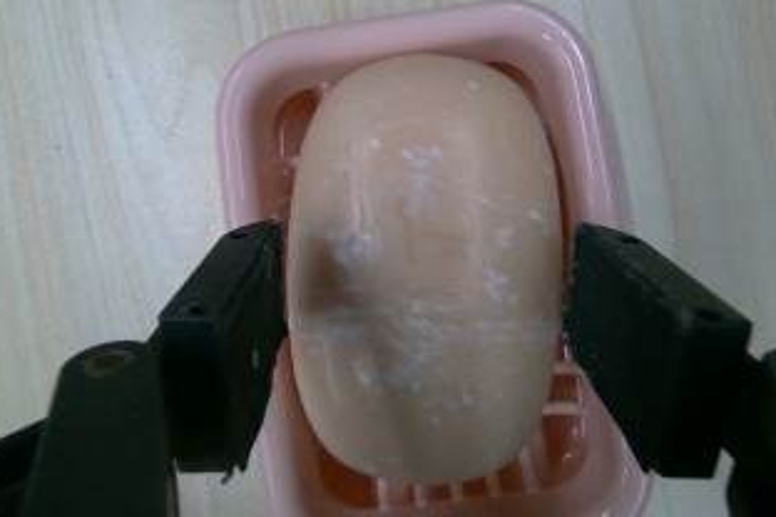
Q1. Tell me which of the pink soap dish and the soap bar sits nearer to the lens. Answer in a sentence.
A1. That would be the soap bar.

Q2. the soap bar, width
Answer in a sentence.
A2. I'd say 4.7 cm.

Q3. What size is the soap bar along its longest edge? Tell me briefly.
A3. 8.3 cm.

